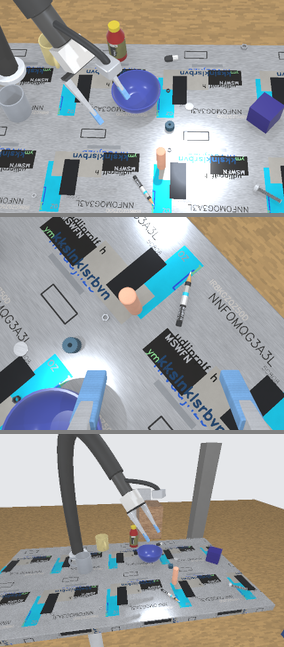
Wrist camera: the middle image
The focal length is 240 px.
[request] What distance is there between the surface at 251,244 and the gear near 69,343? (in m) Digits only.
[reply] 1.262
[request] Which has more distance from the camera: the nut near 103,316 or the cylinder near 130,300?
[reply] nut
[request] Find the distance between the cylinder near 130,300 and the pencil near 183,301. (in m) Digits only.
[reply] 0.098
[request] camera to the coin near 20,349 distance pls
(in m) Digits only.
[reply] 0.367
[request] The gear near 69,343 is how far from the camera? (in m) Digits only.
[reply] 0.353
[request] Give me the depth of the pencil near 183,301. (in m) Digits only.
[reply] 0.346
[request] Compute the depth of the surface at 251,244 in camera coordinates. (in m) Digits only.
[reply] 1.287
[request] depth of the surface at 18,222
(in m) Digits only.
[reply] 0.398
